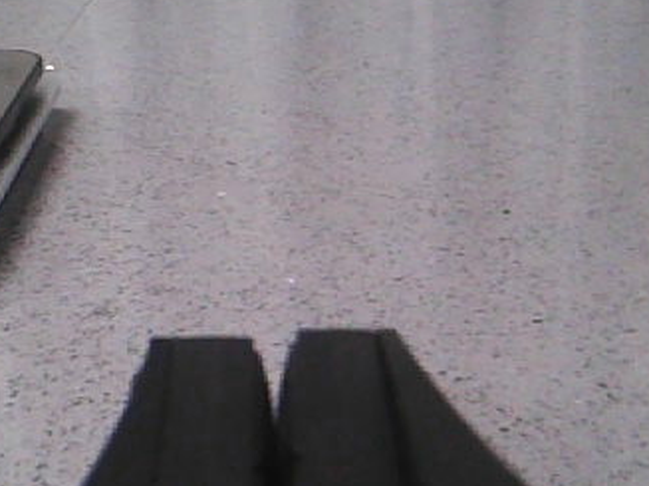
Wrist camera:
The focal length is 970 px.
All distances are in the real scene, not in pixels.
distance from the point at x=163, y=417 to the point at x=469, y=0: 0.682 meters
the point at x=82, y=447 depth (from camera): 0.272 meters
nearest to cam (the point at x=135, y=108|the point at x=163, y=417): the point at x=163, y=417
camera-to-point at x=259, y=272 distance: 0.360 meters
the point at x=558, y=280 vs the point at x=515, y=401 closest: the point at x=515, y=401
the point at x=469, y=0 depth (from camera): 0.736 meters
